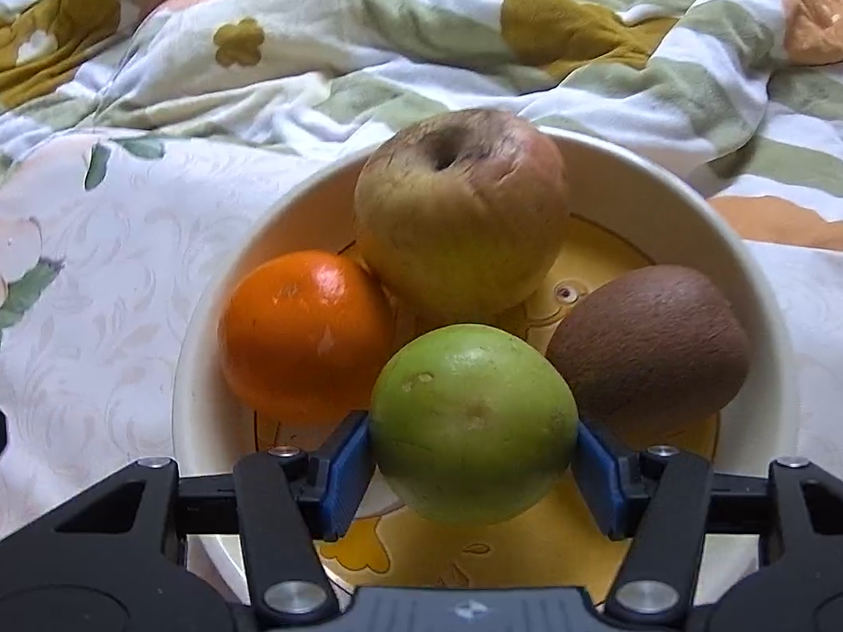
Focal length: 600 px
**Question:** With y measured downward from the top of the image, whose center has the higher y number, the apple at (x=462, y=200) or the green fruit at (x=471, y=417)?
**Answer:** the green fruit

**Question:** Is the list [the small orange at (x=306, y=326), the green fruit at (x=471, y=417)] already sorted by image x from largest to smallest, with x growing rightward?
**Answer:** no

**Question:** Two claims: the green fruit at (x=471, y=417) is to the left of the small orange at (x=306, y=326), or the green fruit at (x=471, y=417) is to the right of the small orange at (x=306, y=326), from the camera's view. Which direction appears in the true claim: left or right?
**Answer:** right

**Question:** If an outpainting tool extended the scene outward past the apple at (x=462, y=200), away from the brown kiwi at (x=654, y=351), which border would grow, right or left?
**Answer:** left

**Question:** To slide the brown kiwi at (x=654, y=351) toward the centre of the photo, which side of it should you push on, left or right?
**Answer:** right

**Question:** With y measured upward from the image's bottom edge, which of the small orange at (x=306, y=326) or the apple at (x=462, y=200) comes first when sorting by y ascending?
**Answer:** the small orange

